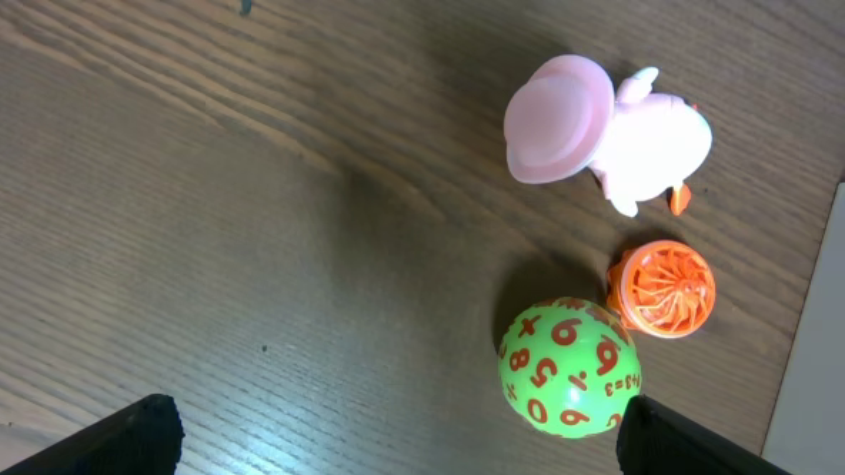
So, the small orange ridged toy near x=663, y=280 or the green ball, which would you say is closer to the gripper's fingertips?

the green ball

How should the gripper move laterally to line up with the pale pink toy near x=637, y=136: to the right or to the left?

right

Should the gripper move up or down in the image if it needs to get away from the pale pink toy near x=637, y=136?

down

